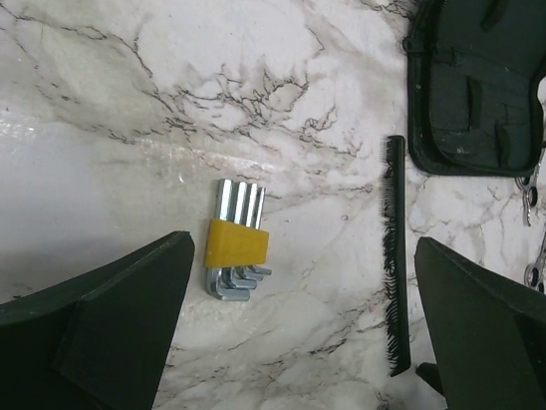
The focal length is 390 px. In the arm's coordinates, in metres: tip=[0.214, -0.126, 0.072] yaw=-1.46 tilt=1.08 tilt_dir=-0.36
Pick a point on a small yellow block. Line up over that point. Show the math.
Small yellow block: pixel (235, 244)
Where the gripper would land: (233, 238)
Error right in the picture ≈ 0.002 m
Error up in the picture ≈ -0.003 m
Picture right, in the arm's axes = (cos(yaw), sin(yaw)) = (cos(-1.46), sin(-1.46)) = (0.111, -0.994)
Picture up, in the arm's axes = (-sin(yaw), cos(yaw)) = (0.994, 0.111)
Move = error right * picture right + error up * picture up = 0.002 * (0.111, -0.994) + (-0.003) * (0.994, 0.111) = (-0.003, -0.002) m
Goal = tip + move = (0.214, -0.126) + (-0.003, -0.002) = (0.211, -0.128) m
Length of the move = sqrt((-0.003)^2 + (-0.002)^2) = 0.004 m
Lined up before moving (within 0.02 m)? 0.004 < 0.02, so yes
